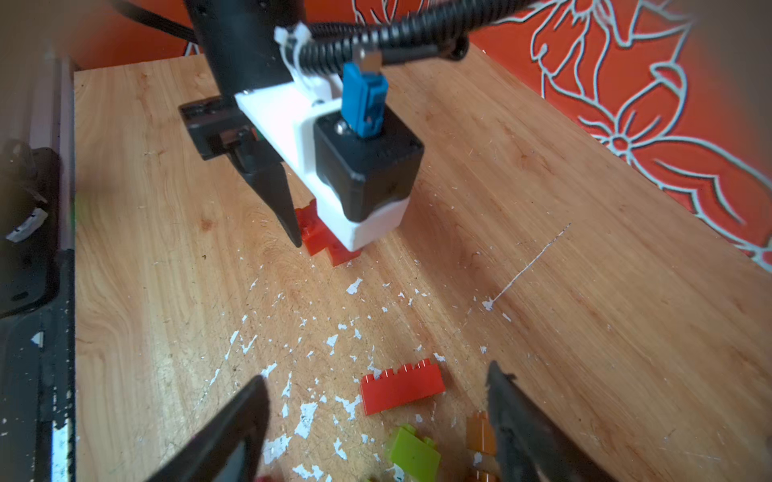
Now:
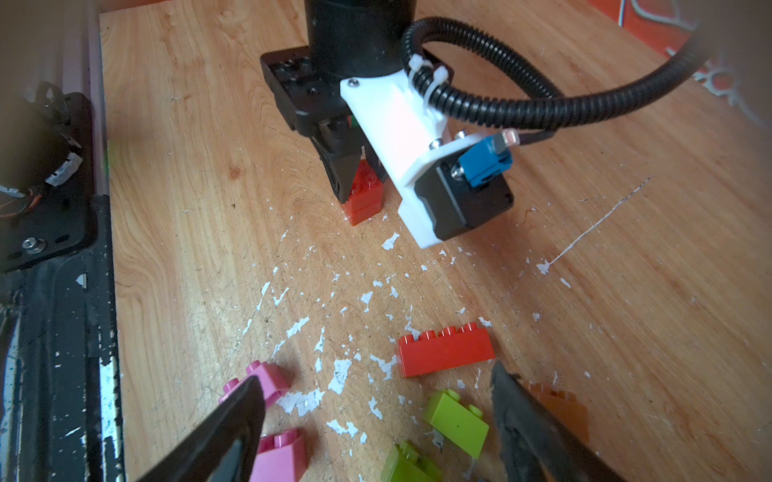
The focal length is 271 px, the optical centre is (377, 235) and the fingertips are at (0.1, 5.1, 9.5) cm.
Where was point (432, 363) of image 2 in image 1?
[392, 400]
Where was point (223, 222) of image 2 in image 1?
[193, 273]
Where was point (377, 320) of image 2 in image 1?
[342, 362]
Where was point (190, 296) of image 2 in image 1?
[157, 349]
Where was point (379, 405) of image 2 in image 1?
[344, 445]
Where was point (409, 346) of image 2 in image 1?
[370, 385]
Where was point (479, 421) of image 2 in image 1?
[432, 451]
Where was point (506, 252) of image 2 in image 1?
[456, 292]
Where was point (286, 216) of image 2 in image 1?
[256, 265]
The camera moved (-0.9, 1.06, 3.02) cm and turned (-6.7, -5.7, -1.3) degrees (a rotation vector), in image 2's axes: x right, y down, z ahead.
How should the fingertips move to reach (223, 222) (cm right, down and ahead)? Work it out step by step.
Match in image 1: (193, 273)
Lens distortion: small, but non-square pixels can throw off triangulation
Estimated depth ~ 25.6 cm
Right of the camera = (x - centre x) * depth / focal length = (223 - 377) * 25.6 / 271 = -14.5 cm
Down from the camera = (y - centre y) * depth / focal length = (222 - 235) * 25.6 / 271 = -1.2 cm
Offset = (right, down, depth) - fingertips = (-14.5, -1.2, 25.6) - (0.1, 5.1, 9.5) = (-14.6, -6.3, 16.1) cm
Would the fingertips close on that exact spot? no
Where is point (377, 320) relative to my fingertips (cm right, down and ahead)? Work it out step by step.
Match in image 1: (342, 362)
Lens distortion: small
Without the rotation = (342, 362) rotated by (6.7, 5.7, 1.3) degrees = (368, 324)
Parallax in x = 368 - 377 = -9 px, too small to triangulate
Estimated depth ~ 22.2 cm
Right of the camera ~ 0.0 cm
Down from the camera ~ 6.6 cm
Offset = (right, down, depth) - fingertips = (0.0, 6.6, 22.2) - (0.1, 5.1, 9.5) = (-0.1, 1.5, 12.7) cm
Would the fingertips close on that exact spot? no
